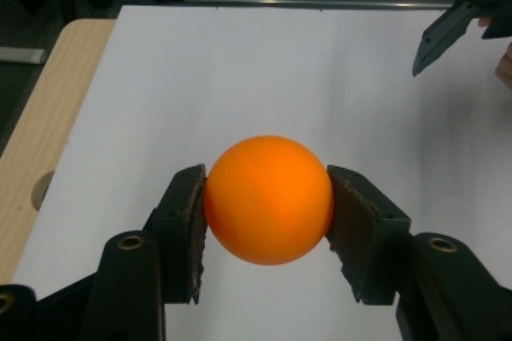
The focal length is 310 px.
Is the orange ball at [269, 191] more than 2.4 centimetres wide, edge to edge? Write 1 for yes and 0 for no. 1
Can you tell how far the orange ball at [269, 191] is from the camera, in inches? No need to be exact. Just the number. 3
